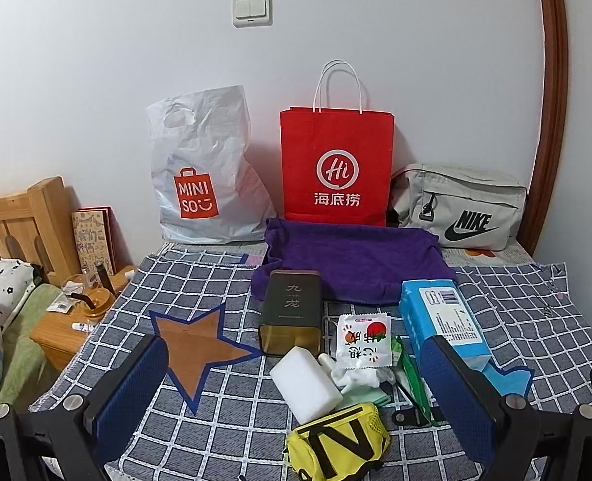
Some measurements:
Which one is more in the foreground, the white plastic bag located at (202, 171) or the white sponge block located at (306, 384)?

The white sponge block

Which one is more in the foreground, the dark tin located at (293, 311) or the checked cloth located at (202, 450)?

The checked cloth

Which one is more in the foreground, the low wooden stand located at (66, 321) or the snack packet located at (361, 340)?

The snack packet

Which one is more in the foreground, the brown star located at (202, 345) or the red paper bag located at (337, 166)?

The brown star

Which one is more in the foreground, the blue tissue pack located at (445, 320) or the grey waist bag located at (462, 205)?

The blue tissue pack

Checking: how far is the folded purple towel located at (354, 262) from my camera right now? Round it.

58 centimetres

